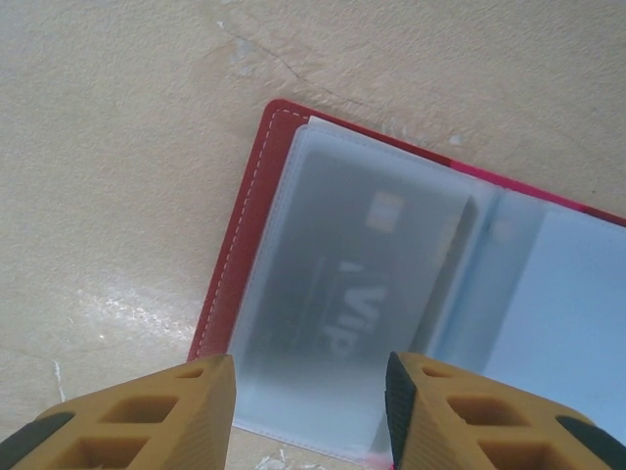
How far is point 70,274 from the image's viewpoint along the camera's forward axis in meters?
0.126

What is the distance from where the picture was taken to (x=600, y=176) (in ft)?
0.391

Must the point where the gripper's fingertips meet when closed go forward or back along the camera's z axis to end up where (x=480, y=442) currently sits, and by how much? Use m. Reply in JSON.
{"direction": "back", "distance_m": 0.036}

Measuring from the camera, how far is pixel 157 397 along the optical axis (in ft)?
0.234

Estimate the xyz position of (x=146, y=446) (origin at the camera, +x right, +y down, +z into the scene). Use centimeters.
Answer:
(-2.4, 3.1, 5.6)

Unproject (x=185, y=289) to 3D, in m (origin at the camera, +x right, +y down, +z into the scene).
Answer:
(-0.041, 0.019, 0.126)

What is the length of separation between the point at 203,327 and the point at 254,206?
0.043m

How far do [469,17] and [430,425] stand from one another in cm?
11.2

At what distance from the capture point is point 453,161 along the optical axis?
0.387 feet

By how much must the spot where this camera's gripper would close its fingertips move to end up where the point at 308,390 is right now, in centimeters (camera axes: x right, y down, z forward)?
(-0.1, 1.6, 2.8)

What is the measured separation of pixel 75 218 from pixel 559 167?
155 millimetres

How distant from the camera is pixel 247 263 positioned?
0.119 metres

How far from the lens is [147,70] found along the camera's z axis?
118mm

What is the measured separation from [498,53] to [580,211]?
56mm

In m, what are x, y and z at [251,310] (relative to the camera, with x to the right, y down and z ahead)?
(-0.018, 0.024, 0.118)

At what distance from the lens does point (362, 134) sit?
11.8cm

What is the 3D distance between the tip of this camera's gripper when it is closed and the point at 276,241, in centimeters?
4.0

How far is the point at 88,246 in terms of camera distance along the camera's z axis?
0.410 feet

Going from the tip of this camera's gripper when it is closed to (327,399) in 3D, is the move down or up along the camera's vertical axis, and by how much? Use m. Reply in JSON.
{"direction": "down", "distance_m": 0.019}

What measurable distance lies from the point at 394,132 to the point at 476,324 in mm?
64

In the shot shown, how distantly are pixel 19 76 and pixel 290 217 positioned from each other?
9.5cm

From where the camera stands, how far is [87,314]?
0.128 m
